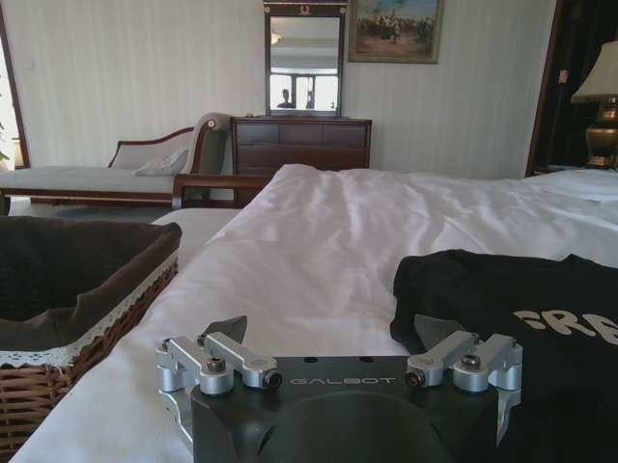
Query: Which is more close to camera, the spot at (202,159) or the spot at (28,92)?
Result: spot at (202,159)
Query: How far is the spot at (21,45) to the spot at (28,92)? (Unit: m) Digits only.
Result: 0.37
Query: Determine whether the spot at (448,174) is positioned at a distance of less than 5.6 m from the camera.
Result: Yes.
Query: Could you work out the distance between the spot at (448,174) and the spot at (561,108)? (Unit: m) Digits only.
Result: 1.05
